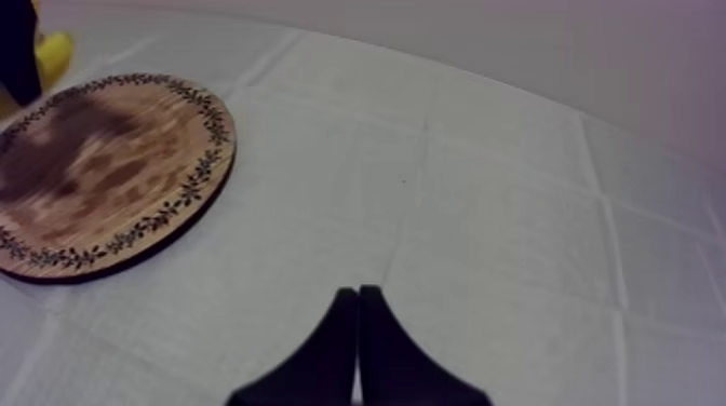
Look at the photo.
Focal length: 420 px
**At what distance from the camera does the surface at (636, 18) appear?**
about 0.492 m

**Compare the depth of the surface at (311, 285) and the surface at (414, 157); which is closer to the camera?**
the surface at (311, 285)

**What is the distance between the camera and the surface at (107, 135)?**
about 0.363 m

